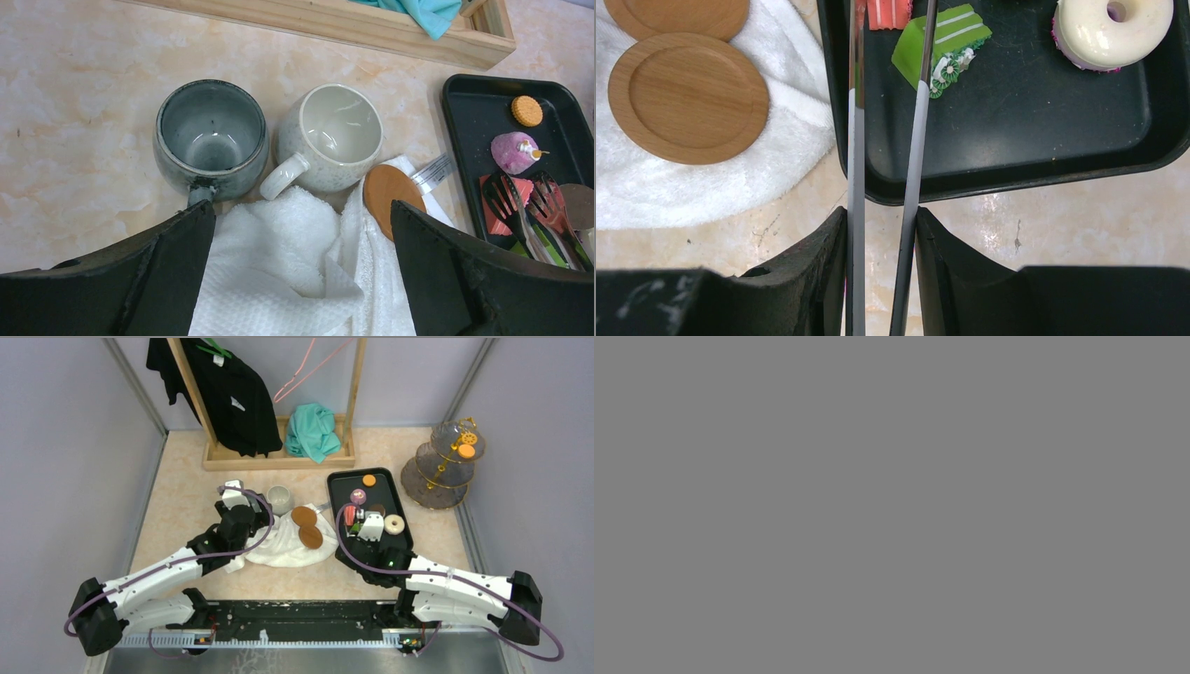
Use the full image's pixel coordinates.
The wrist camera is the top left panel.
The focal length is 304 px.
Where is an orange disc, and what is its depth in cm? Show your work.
Location: (525, 109)
Endpoints: (519, 96), (534, 126)
Size in the image = √((534 - 519)² + (126 - 96)²) = 34 px
Real size ≈ 4.8 cm
Depth = focal length · real size / size in the image = 304 · 4.8 / 34 = 42.9 cm
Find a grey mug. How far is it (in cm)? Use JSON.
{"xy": [211, 136], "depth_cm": 30.5}
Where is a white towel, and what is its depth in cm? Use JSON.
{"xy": [280, 287], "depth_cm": 20.0}
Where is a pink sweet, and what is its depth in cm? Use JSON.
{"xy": [515, 150], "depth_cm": 37.9}
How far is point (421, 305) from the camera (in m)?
0.111
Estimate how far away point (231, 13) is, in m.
0.353
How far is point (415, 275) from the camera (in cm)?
11.8
